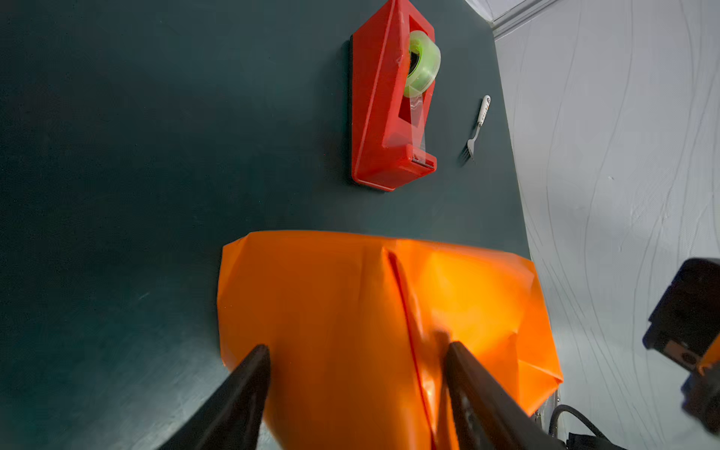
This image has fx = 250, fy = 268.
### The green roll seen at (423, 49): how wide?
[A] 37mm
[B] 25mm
B

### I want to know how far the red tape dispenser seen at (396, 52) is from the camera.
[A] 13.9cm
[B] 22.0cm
B

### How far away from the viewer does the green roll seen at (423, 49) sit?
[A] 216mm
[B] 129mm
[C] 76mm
A

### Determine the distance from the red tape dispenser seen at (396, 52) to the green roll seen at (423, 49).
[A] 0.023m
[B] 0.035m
A

